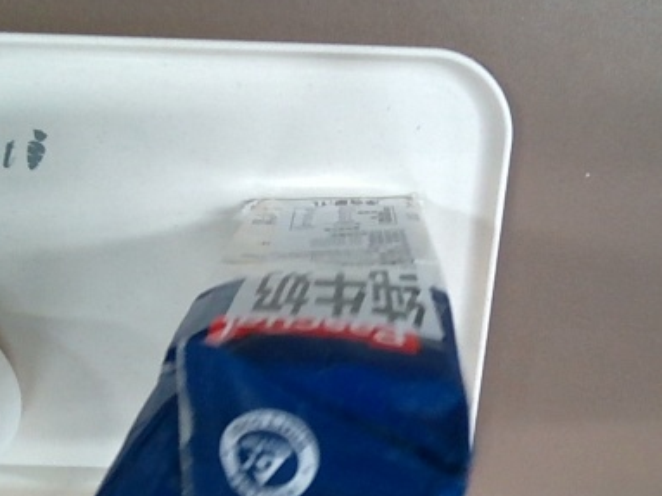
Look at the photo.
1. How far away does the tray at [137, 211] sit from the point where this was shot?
11.3 inches.
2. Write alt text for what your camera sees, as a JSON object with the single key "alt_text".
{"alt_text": "A blue and white carton with a red label band on a white tray with rounded corners, on a brownish-grey surface."}
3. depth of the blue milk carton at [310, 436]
4.6 inches.
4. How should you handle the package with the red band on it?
Grip it gently but securely by its sides and keep it level, so it isn't crushed and nothing spills.
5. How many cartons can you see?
There is one carton.
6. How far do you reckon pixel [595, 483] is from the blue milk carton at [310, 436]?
10.7 inches.
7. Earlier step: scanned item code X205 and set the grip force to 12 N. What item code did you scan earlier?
X205
